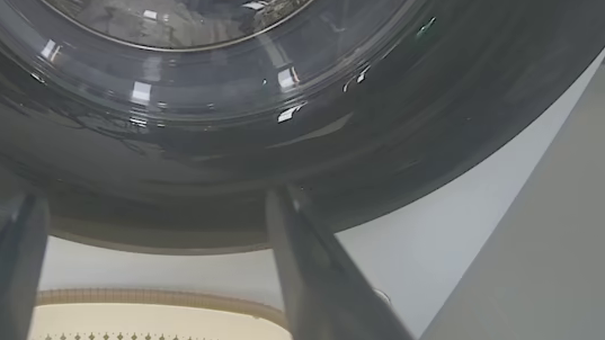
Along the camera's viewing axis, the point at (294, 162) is 36.0 cm out.
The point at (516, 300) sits 74.5 cm from the camera.
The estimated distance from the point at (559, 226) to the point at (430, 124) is 59.5 cm.
